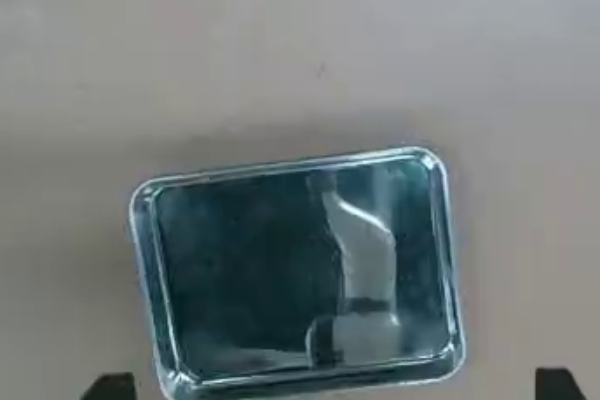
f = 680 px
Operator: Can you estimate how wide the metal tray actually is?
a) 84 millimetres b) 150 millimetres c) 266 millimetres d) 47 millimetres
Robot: c)
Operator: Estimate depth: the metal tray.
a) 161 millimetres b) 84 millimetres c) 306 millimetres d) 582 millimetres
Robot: d)
